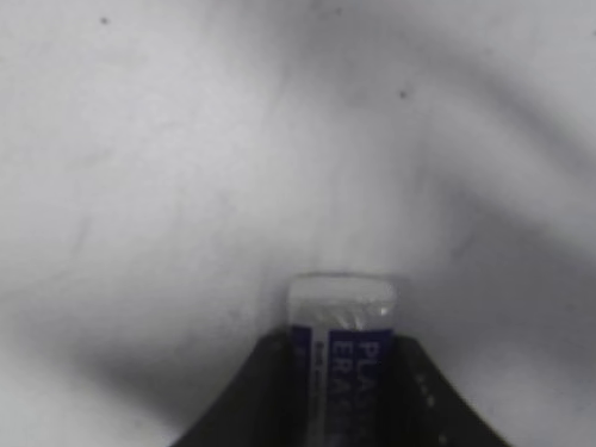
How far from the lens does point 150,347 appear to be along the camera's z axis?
0.125m

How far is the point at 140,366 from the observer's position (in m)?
0.127

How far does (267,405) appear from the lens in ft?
0.308

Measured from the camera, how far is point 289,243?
0.118 meters

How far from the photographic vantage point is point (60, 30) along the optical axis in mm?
109

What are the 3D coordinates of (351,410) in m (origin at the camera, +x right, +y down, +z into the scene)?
(0.010, 0.036, 0.111)

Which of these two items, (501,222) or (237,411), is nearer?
(237,411)

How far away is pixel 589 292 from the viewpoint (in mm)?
117

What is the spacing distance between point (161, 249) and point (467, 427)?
0.221 feet

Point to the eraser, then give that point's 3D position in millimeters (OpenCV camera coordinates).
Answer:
(342, 418), at (9, 37, 112)

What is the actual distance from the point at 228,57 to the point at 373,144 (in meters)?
0.031

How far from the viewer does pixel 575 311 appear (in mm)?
119

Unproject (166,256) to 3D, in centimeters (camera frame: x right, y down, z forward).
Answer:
(-2.6, 0.7, 12.0)

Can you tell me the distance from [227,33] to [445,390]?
7.3 cm

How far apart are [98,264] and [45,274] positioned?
11mm

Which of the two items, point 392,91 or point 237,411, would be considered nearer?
point 237,411

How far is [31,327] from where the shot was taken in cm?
12.5
